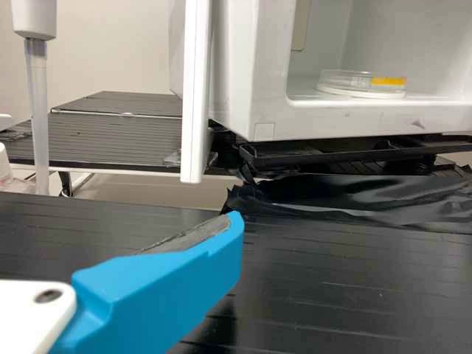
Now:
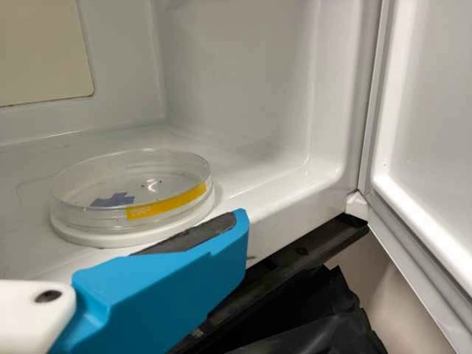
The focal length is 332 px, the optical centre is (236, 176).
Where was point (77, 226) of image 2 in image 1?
[332, 85]
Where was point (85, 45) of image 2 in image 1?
[305, 19]
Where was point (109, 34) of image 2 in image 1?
[320, 14]
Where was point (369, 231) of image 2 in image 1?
out of view
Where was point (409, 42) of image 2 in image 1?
out of view
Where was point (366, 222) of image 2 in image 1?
out of view
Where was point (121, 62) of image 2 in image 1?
[321, 33]
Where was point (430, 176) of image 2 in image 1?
out of view
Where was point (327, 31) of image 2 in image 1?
out of view
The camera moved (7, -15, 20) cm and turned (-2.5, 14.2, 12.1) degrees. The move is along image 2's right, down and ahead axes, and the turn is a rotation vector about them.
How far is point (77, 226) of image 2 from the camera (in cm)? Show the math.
Same point in image 1: (332, 85)
Lens distortion: small
Without the rotation = (332, 85) rotated by (2.5, -14.2, -12.1) degrees = (226, 63)
Parallax in y = 63 - 226 = -163 px
Pixels from centre = 63 - 176 = -113 px
Depth = (focal length × move down - pixels from centre × move ahead) / parallax = (332 × (-15) - (-113) × 20) / (-163) = (-4980 - (-2260)) / (-163) = -2720 / (-163) = 16.7 cm
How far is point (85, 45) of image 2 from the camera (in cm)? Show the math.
Same point in image 1: (305, 19)
Lens distortion: small
Without the rotation = (305, 19) rotated by (2.5, -14.2, -12.1) degrees = (187, 0)
Parallax in x = 187 - 85 = 102 px
Pixels from centre = 187 - 236 = -49 px
Depth = (focal length × move right - pixels from centre × move ahead) / parallax = (332 × 7 - (-49) × 20) / 102 = (2324 - (-980)) / 102 = 3304 / 102 = 32.4 cm
